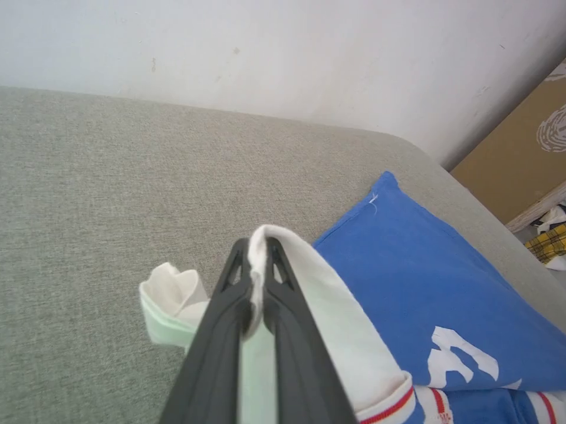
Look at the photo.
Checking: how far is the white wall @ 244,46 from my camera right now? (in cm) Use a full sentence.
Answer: The z-distance from the camera to the white wall @ 244,46 is 47.1 cm.
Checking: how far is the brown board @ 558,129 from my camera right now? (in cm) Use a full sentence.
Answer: The z-distance from the camera to the brown board @ 558,129 is 81.8 cm.
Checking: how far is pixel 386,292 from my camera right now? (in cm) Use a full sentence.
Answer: The z-distance from the camera to pixel 386,292 is 24.5 cm.
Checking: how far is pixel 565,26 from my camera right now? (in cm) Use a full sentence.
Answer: The z-distance from the camera to pixel 565,26 is 76.6 cm.
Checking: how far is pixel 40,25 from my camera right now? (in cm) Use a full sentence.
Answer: The z-distance from the camera to pixel 40,25 is 33.7 cm.
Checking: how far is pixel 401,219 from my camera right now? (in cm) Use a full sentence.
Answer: The z-distance from the camera to pixel 401,219 is 32.9 cm.
